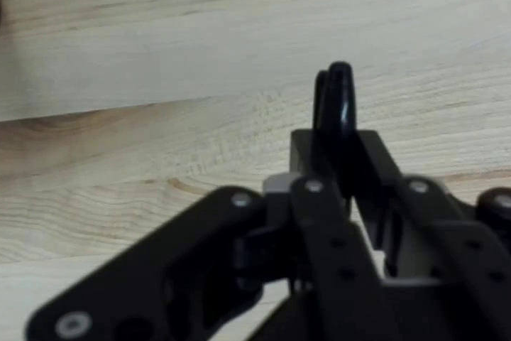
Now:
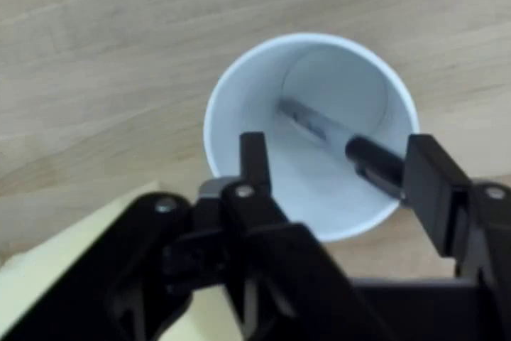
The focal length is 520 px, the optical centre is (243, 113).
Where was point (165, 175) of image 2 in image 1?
out of view
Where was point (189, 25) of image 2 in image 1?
out of view
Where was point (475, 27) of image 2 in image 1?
out of view
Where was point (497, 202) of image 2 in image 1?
on the gripper
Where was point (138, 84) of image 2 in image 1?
out of view
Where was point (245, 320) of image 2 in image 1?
on the gripper
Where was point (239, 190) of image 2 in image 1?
on the gripper
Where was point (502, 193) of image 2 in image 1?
on the gripper
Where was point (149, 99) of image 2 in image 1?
out of view
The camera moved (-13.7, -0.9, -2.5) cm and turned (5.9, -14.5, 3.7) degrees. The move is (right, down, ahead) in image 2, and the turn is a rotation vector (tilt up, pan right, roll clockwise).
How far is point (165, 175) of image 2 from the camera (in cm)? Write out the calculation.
Same point in image 1: out of view, so can't triangulate
Depth by eye ≈ 35.8 cm
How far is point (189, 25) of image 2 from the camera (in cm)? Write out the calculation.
Same point in image 1: out of view, so can't triangulate
Depth by eye ≈ 33.0 cm
